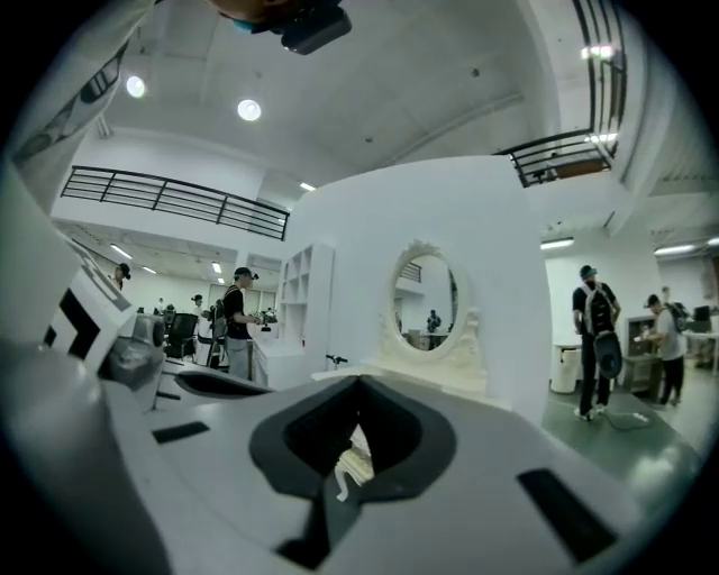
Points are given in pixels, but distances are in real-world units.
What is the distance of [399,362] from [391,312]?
1.022 feet

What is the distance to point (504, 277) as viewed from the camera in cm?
62.6

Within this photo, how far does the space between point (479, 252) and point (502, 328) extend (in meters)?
0.373

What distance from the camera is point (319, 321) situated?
1.610 meters

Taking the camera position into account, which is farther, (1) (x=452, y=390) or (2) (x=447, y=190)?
(2) (x=447, y=190)

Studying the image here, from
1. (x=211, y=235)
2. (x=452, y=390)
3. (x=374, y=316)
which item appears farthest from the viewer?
(x=211, y=235)

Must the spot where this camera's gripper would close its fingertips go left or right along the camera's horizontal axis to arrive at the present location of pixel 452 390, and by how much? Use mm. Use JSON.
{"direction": "right", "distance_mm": 384}

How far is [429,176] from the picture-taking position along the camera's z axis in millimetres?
987

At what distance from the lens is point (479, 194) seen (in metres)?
0.737

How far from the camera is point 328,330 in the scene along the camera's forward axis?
5.384ft

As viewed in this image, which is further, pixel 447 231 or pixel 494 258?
pixel 447 231

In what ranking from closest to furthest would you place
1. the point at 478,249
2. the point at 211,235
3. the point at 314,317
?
the point at 478,249 → the point at 314,317 → the point at 211,235

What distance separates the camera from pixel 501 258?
644 millimetres

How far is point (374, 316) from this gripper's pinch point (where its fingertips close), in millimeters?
1104

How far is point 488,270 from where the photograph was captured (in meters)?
0.686

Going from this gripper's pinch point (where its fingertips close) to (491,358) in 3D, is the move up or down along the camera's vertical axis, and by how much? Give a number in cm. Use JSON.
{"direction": "down", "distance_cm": 25.1}

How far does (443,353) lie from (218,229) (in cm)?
405.2

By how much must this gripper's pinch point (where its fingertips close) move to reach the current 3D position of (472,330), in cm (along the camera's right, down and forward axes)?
(51.3, 13.4, 58.0)

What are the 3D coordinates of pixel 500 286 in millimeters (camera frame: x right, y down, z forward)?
(620, -13, 637)

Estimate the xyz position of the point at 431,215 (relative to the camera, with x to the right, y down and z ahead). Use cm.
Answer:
(43.2, -45.7, 95.0)

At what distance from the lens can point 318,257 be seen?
1673 mm

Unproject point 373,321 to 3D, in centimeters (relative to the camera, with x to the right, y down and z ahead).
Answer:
(8.7, 22.8, 119.4)

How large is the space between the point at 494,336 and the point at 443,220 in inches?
26.36

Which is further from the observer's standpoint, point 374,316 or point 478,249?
point 374,316

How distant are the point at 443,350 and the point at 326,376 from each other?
67.1 cm

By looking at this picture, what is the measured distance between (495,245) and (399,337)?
2.387 feet

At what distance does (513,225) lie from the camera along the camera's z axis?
0.607 meters
